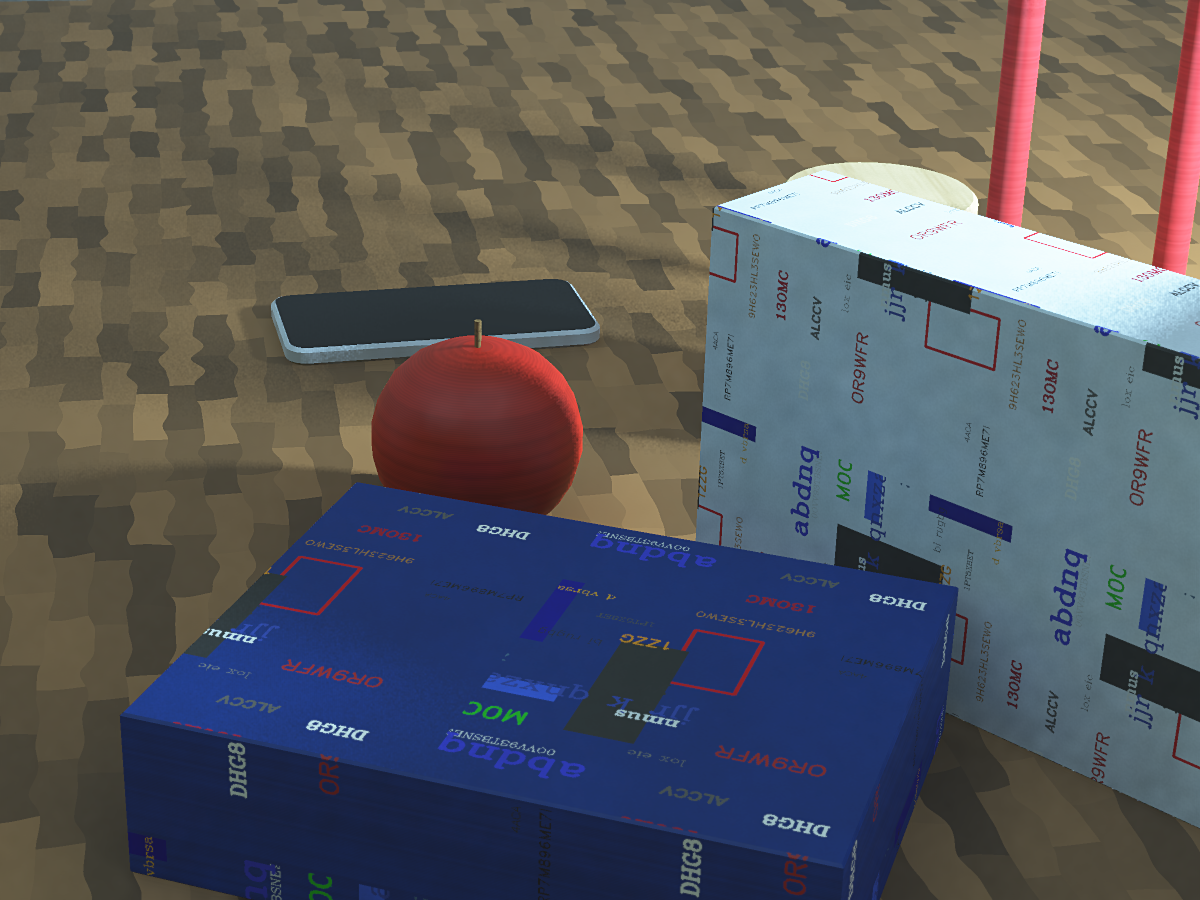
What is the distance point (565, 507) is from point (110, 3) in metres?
0.83

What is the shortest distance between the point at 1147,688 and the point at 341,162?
2.273 feet

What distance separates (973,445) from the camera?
28.19 inches

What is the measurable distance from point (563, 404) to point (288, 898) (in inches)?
9.87

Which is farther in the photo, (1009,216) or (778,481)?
(1009,216)

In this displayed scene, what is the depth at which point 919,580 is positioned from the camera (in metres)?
0.73

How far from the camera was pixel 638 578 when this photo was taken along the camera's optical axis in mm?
722

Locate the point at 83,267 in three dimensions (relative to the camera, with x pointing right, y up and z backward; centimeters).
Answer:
(-24.9, 8.8, -111.2)

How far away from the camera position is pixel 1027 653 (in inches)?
28.55

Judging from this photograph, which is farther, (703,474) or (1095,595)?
(703,474)

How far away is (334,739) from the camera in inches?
24.87

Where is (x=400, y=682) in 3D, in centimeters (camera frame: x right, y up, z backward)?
(-5.7, -6.7, -66.0)

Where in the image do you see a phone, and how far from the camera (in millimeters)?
(429,319), 1040 millimeters

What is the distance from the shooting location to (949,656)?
0.73m

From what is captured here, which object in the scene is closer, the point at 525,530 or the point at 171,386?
the point at 525,530

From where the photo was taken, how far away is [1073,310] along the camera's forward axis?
68.4cm

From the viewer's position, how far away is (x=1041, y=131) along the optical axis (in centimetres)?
136.5

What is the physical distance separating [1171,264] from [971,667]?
40.3 centimetres
